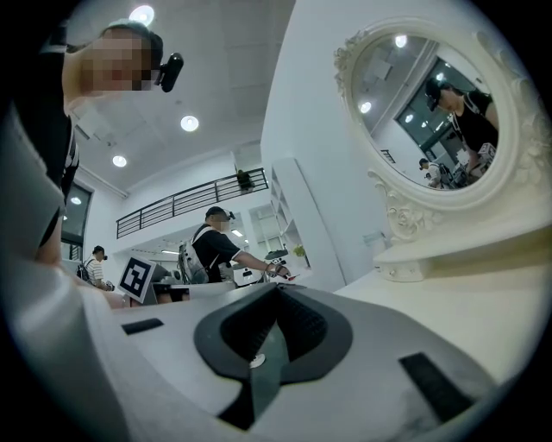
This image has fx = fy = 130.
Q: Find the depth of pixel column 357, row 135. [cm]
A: Approximately 44.3 cm.
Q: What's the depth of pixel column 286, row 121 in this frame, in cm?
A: The camera is 122.0 cm from pixel column 286, row 121.
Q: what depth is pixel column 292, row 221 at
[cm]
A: I'd estimate 126.0 cm.
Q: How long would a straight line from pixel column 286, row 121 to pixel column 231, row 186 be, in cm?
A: About 301.0 cm apart.
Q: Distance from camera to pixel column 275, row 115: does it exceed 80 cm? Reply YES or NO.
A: YES
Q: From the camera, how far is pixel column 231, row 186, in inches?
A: Roughly 150.8 in.
